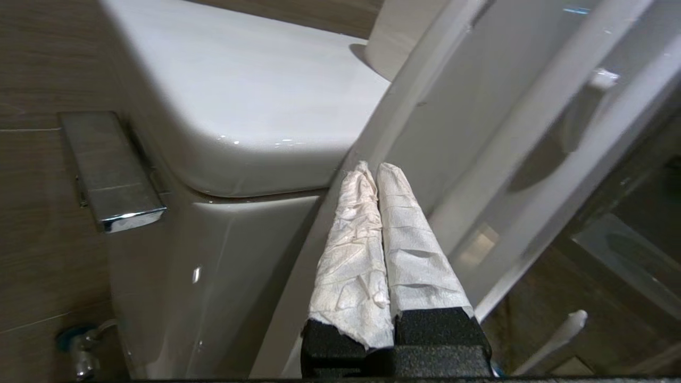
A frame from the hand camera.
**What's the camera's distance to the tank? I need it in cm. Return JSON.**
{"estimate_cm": 15.3}

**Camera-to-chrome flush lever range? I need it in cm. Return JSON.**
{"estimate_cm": 15.3}

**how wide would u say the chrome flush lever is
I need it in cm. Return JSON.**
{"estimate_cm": 2.9}

